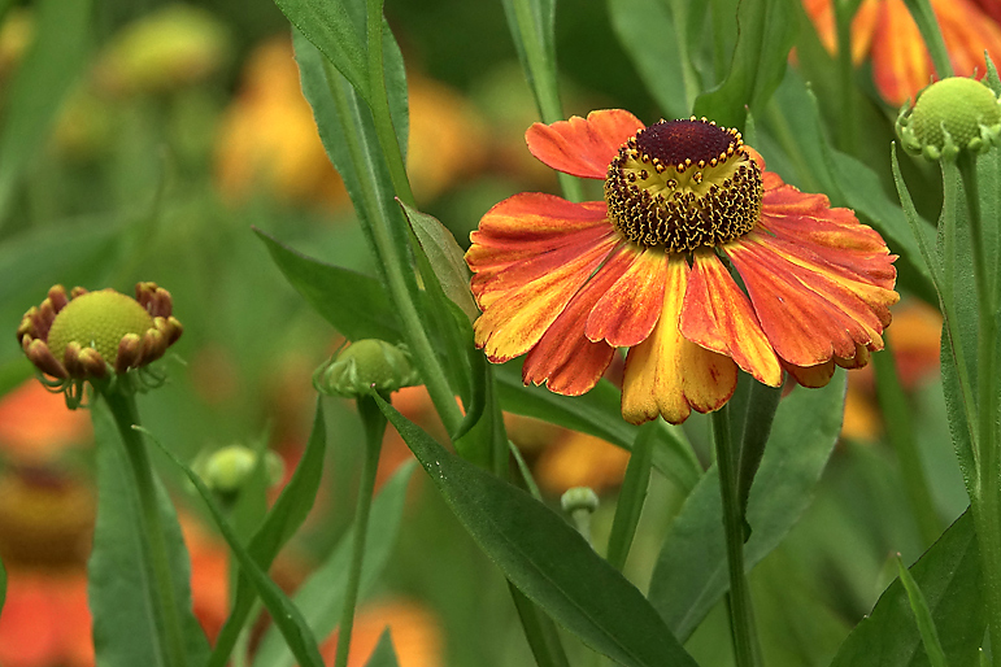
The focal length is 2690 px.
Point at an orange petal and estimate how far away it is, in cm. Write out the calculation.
Position in the image: (674, 366)
Opposite edges: (671, 423), (680, 258)
Size in pixels = sqrt((680 - 671)^2 + (423 - 258)^2) = 165 px
True size ≈ 1.8 cm
Depth = focal length * true size / size in pixels = 2690 * 1.8 / 165 = 29.3 cm
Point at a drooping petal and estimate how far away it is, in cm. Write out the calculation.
Position in the image: (532, 267)
Opposite edges: (481, 345), (573, 205)
Size in pixels = sqrt((573 - 481)^2 + (345 - 205)^2) = 168 px
True size ≈ 2.0 cm
Depth = focal length * true size / size in pixels = 2690 * 2.0 / 168 = 32.0 cm
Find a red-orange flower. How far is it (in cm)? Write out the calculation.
Position in the image: (674, 269)
Opposite edges: (471, 247), (895, 293)
Size in pixels = sqrt((895 - 471)^2 + (293 - 247)^2) = 426 px
True size ≈ 5.0 cm
Depth = focal length * true size / size in pixels = 2690 * 5.0 / 426 = 31.6 cm
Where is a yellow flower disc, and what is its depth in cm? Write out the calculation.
Position in the image: (98, 322)
Opposite edges: (49, 332), (148, 314)
Size in pixels = sqrt((148 - 49)^2 + (332 - 314)^2) = 101 px
True size ≈ 1.2 cm
Depth = focal length * true size / size in pixels = 2690 * 1.2 / 101 = 32.0 cm
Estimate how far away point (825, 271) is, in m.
0.316
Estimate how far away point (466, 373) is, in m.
0.309
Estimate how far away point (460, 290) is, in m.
0.308
